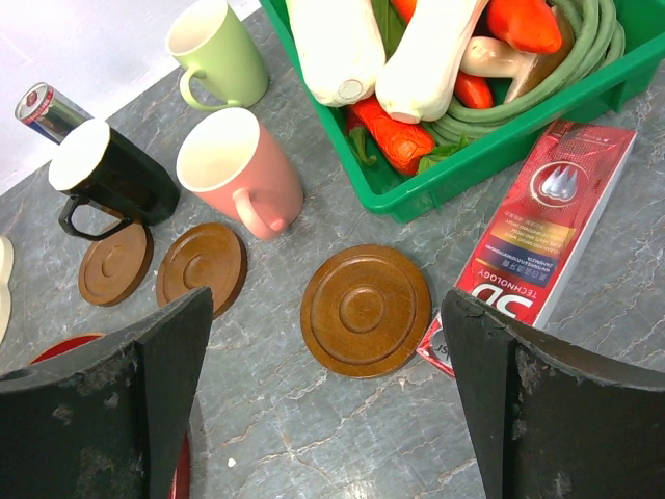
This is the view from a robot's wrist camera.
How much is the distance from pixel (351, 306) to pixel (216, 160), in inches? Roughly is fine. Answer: 7 in
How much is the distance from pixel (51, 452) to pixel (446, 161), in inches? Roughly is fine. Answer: 11 in
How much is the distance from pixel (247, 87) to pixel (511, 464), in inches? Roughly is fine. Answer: 19 in
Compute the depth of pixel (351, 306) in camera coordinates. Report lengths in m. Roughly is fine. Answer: 0.33 m
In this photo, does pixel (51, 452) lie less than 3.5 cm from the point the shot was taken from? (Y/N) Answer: N
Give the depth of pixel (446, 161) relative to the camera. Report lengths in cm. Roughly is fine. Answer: 29 cm
